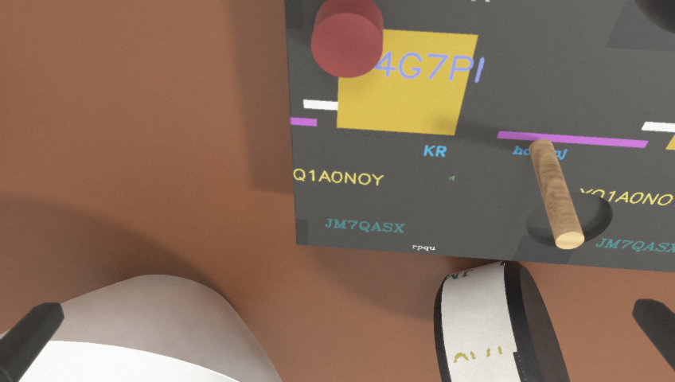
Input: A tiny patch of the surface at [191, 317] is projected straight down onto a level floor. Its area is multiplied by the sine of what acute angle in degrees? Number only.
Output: 36
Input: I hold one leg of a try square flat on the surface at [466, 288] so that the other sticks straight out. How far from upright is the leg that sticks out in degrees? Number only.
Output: 69
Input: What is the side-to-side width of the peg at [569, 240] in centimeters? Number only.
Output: 0.7
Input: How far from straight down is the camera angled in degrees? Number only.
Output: 45
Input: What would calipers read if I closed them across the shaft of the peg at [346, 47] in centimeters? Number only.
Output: 1.7
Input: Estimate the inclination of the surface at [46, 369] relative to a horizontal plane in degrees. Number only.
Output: 53
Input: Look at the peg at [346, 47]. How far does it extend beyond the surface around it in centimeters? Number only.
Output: 1.1
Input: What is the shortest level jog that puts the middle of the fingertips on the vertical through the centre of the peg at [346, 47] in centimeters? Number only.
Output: 1.7
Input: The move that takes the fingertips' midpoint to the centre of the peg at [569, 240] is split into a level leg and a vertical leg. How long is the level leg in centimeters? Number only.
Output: 5.8
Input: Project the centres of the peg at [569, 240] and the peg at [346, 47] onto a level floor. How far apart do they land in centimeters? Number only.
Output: 6.9
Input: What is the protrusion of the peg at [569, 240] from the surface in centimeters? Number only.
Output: 3.6
